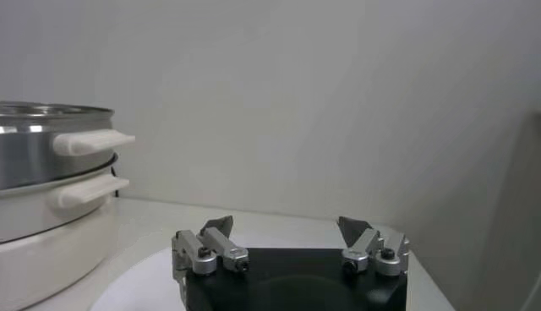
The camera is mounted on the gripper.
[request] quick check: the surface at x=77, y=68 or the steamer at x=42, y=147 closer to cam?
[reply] That's the steamer at x=42, y=147.
